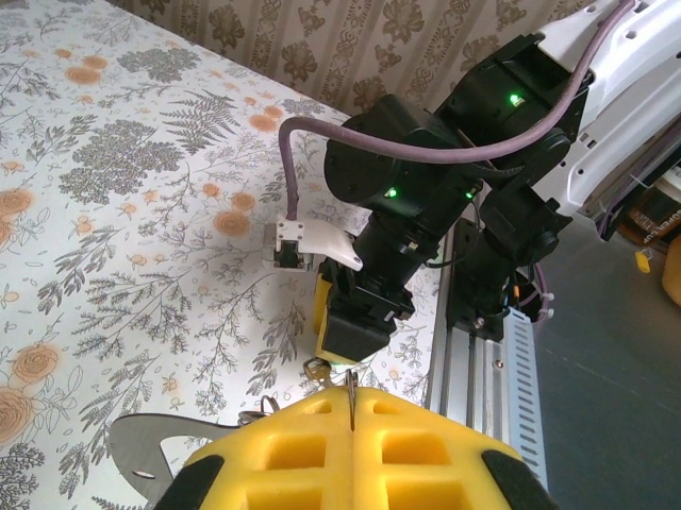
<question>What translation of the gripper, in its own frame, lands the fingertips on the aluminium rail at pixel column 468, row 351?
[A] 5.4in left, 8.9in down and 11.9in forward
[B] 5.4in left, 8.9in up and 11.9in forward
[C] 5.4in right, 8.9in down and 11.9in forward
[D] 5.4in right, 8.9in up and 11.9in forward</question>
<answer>C</answer>
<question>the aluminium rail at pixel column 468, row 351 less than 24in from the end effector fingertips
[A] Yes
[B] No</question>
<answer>A</answer>
